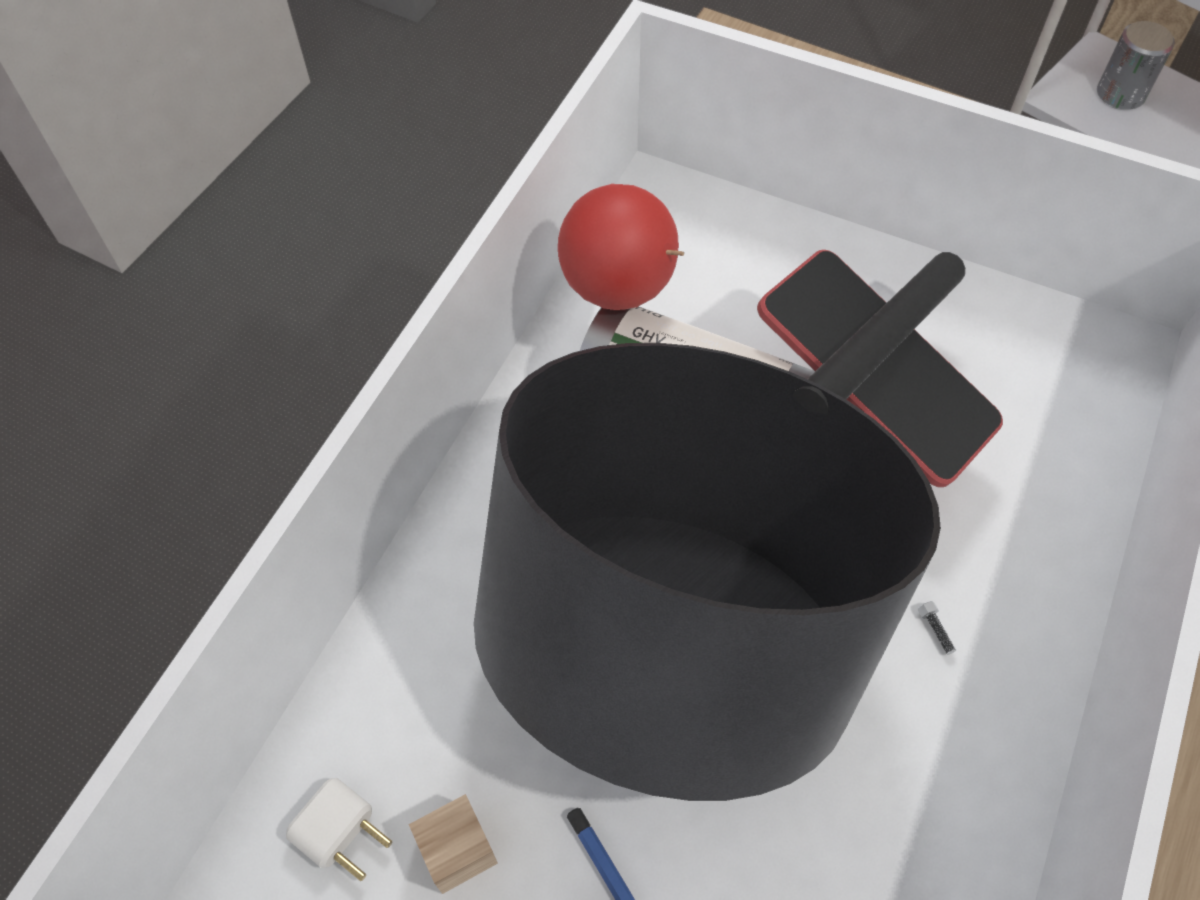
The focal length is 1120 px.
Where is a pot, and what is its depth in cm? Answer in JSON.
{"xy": [710, 523], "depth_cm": 63.6}
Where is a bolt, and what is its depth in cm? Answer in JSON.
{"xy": [936, 625], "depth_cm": 60.7}
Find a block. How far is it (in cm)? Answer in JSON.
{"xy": [453, 844], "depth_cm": 52.8}
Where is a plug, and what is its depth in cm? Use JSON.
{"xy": [333, 826], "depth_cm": 54.5}
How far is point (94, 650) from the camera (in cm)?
157.3
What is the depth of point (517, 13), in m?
2.27
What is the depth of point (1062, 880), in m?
0.51
